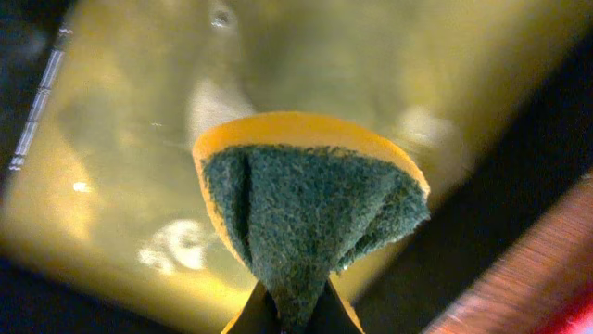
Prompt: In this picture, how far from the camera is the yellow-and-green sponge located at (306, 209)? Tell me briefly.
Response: Looks like 0.070 metres.

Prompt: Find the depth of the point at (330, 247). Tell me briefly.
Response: Maybe 0.070 metres.

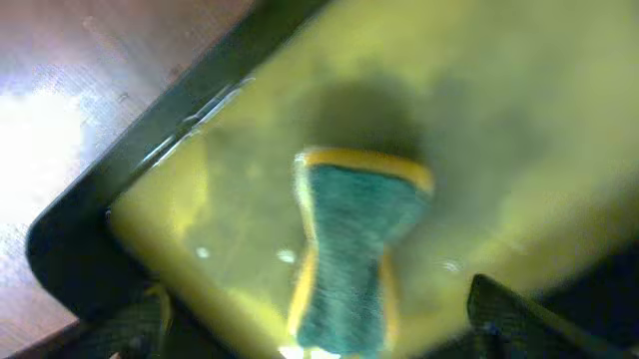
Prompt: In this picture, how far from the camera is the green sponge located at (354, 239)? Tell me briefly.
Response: Looks like 0.134 metres.

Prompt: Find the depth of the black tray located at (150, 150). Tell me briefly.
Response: Maybe 0.146 metres.

